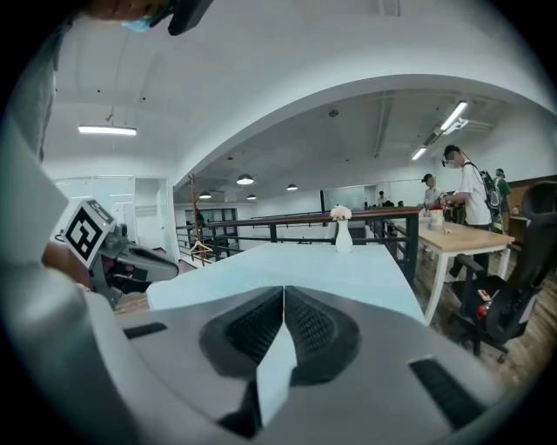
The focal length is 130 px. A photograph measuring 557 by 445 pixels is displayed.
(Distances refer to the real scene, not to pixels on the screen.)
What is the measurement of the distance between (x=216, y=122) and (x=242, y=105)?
2.206 feet

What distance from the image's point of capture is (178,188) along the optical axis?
3.144 meters

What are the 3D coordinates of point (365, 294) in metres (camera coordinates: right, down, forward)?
(0.262, 0.234, 0.349)

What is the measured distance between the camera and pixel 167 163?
276.8 centimetres

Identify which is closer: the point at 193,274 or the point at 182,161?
the point at 193,274

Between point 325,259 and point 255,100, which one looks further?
point 255,100

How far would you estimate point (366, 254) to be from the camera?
2.220ft

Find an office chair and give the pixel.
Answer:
(513, 295)

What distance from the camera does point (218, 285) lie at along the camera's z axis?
1.630ft

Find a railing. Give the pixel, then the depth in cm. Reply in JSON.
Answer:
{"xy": [381, 211], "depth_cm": 85.3}

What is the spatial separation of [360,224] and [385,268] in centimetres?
604.3

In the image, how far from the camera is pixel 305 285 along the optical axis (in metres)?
0.463

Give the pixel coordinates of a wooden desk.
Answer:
(466,239)

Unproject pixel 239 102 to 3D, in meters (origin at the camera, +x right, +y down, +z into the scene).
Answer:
(-0.639, -1.717, 1.474)

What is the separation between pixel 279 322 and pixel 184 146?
4.065 m

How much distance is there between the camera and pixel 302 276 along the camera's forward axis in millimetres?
538

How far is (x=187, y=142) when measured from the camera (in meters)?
2.467

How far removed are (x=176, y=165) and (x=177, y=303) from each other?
13.545 feet

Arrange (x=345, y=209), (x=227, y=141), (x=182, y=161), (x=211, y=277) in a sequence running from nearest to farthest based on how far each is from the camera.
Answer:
1. (x=211, y=277)
2. (x=345, y=209)
3. (x=227, y=141)
4. (x=182, y=161)

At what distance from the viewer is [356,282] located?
0.424 m
